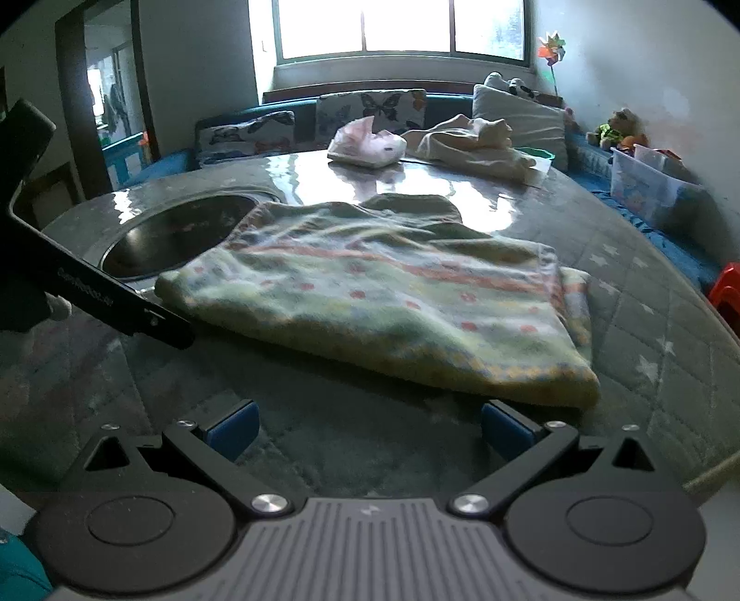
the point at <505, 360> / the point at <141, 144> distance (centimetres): 417.5
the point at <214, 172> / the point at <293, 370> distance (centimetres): 59.0
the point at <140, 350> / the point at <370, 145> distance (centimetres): 43.3
